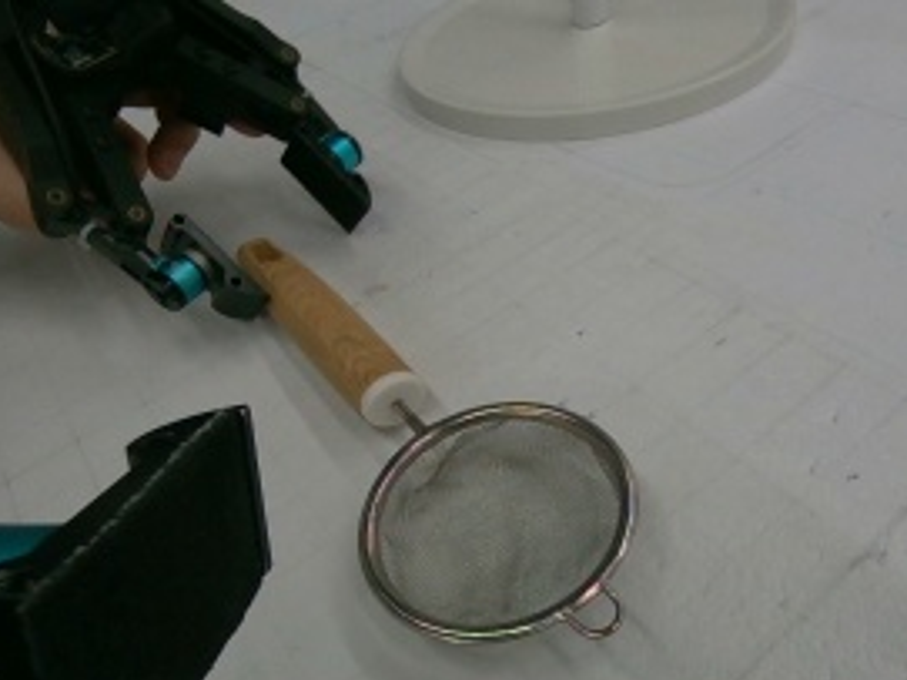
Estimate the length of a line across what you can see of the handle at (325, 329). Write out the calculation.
Physical size ≈ 2.0 cm
Edge pixels: (305, 350), (350, 305)
Size in pixels = √((350 − 305)² + (350 − 305)²) = 64 px
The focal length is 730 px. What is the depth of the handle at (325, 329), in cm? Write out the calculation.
Depth = focal length × physical size / size in pixels = 730 × 2.0 / 64 = 22.8 cm
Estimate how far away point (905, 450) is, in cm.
18.7
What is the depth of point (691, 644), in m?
0.16
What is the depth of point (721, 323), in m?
0.23
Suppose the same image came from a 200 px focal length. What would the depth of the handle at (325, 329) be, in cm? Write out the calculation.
Depth = focal length × physical size / size in pixels = 200 × 2.0 / 64 = 6.2 cm
